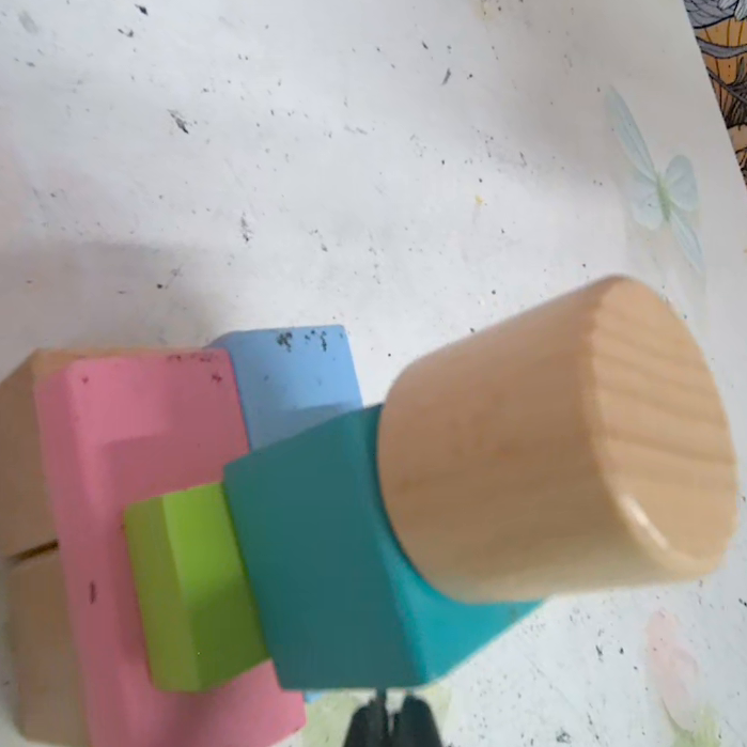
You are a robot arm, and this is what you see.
1. If the teal cube at (x=338, y=566) stays put, which way does the green block at (x=193, y=588) go to reach it, right or left?
right
2. Seen from the wrist camera, is moving the tan cylinder toward the teal cube at (x=338, y=566) a move to the right or to the left?
left
3. Which way must the light blue brick at (x=293, y=382) move to reach the tan cylinder, left or right?
right
4. which way does the green block at (x=193, y=588) move in the image to get to the tan cylinder, up or down?
up
5. To be at the tan cylinder, must the light blue brick at (x=293, y=382) go farther from the camera or closer to it?
closer
6. would the teal cube at (x=338, y=566) travel farther from the camera or closer to it on its way to the light blue brick at (x=293, y=382)?
farther
7. To place the teal cube at (x=338, y=566) at the light blue brick at (x=293, y=382), would a person move it down or up in the picture?
up
8. relative to the camera, is the green block at (x=193, y=588) farther or closer than the tan cylinder?
farther
